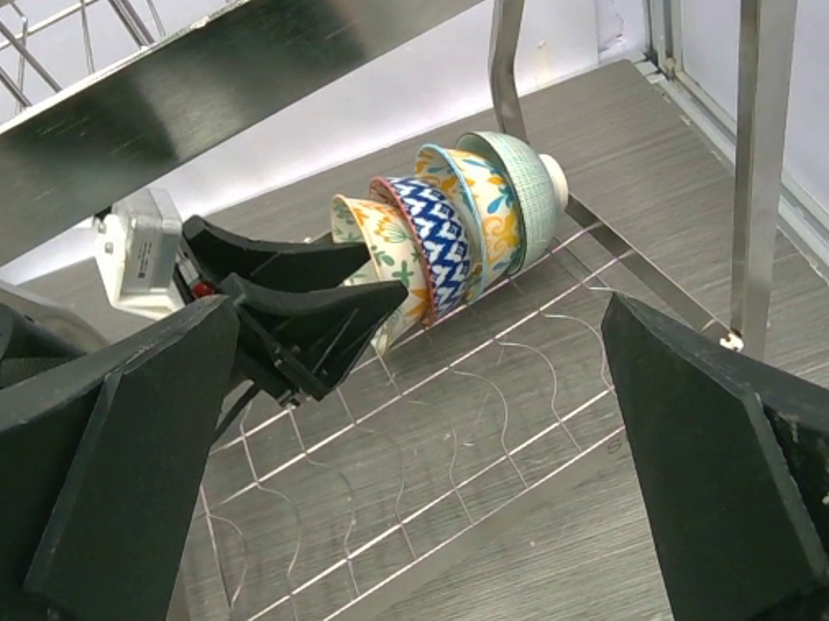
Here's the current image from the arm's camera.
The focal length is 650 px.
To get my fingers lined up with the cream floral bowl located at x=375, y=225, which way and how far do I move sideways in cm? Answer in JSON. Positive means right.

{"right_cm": -3.2}

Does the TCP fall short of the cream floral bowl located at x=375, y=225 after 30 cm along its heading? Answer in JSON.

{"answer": false}

